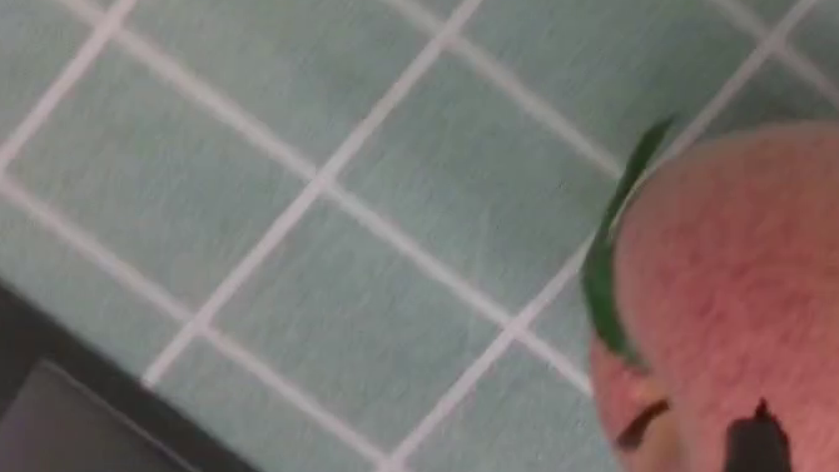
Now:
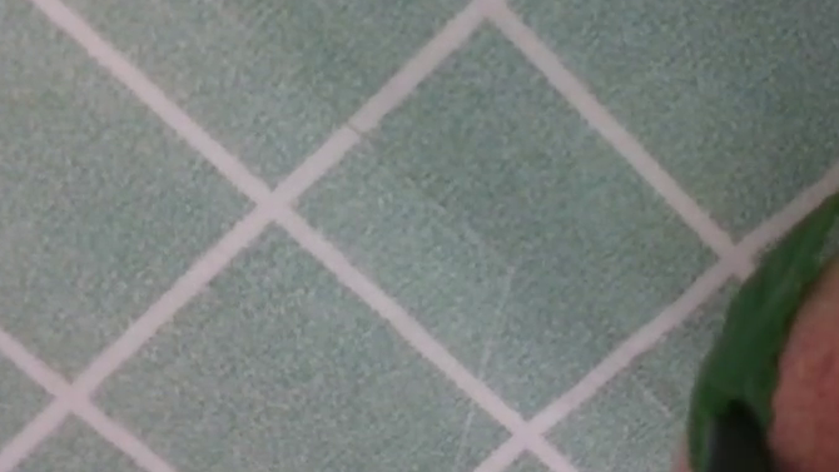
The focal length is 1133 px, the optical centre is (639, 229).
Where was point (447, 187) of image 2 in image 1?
[434, 159]
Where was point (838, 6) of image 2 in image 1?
[682, 11]
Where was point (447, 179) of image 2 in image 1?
[433, 154]
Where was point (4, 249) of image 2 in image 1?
[147, 229]
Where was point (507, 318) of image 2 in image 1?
[485, 246]
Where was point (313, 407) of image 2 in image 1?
[361, 320]
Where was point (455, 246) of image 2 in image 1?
[444, 199]
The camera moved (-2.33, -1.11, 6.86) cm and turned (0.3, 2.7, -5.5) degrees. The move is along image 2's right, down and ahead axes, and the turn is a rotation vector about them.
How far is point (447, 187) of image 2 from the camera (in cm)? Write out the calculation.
Same point in image 1: (434, 159)
Lens distortion: small
Corrected for the turn = (434, 159) rotated by (-0.3, -2.7, 5.5) degrees = (386, 142)
Parallax in x = 386 - 447 = -61 px
Pixels from centre = 386 - 639 = -253 px
Depth = (focal length * move right - pixels from centre * move ahead) / parallax = (1133 * (-2.33) - (-253) * 6.86) / (-61) = (-2639.89 - (-1735.58)) / (-61) = -904.31 / (-61) = 14.8 cm
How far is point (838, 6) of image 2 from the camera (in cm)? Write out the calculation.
Same point in image 1: (682, 11)
Lens distortion: small
Corrected for the turn = (682, 11) rotated by (-0.3, -2.7, 5.5) degrees = (649, 20)
Parallax in x = 649 - 838 = -189 px
Pixels from centre = 649 - 639 = 10 px
Depth = (focal length * move right - pixels from centre * move ahead) / parallax = (1133 * (-2.33) - 10 * 6.86) / (-189) = (-2639.89 - 68.6) / (-189) = -2708.49 / (-189) = 14.3 cm
